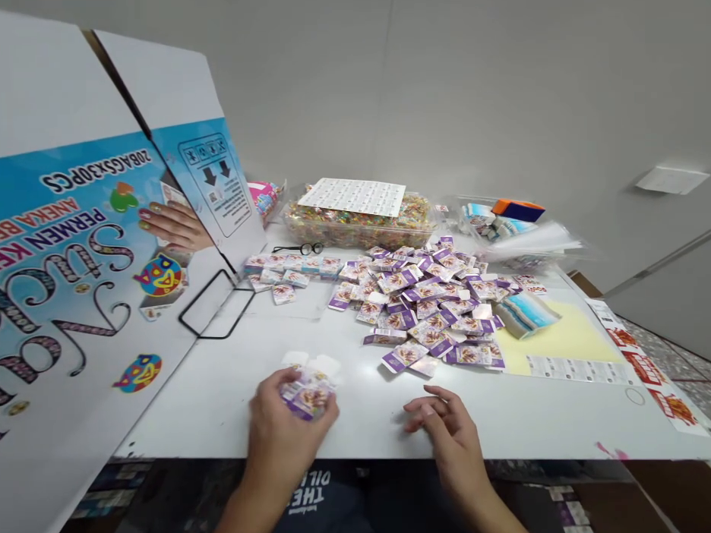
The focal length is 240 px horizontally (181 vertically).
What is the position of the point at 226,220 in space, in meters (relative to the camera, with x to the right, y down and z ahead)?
(-0.251, -0.121, 0.514)

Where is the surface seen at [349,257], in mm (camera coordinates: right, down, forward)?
(-13, -35, 671)

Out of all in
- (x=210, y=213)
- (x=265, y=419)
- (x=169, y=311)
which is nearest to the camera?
(x=265, y=419)

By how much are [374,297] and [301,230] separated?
0.322m

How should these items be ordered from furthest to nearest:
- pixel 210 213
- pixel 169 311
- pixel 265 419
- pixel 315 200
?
pixel 315 200, pixel 210 213, pixel 169 311, pixel 265 419

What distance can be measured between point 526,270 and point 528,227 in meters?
0.183

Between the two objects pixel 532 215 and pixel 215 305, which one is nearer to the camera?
pixel 215 305

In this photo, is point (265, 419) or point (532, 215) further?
point (532, 215)

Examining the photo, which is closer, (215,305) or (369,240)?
(215,305)

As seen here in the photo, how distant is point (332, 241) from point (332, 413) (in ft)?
1.772

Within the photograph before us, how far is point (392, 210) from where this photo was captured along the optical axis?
0.637 m

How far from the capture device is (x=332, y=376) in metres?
0.349

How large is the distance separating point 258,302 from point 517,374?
54.7 cm

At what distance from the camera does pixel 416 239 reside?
26.05 inches

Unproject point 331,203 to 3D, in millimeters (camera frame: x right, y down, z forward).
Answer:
(-61, -225, 658)

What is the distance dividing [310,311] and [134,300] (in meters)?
0.266

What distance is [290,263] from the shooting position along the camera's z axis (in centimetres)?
58.1

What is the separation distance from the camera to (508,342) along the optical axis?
46.1 cm

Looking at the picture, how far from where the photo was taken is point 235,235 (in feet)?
1.815

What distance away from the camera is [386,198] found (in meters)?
0.684

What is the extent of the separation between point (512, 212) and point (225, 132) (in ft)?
2.629

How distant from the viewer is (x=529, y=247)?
57.4 cm

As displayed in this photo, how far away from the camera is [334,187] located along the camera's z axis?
2.387 ft
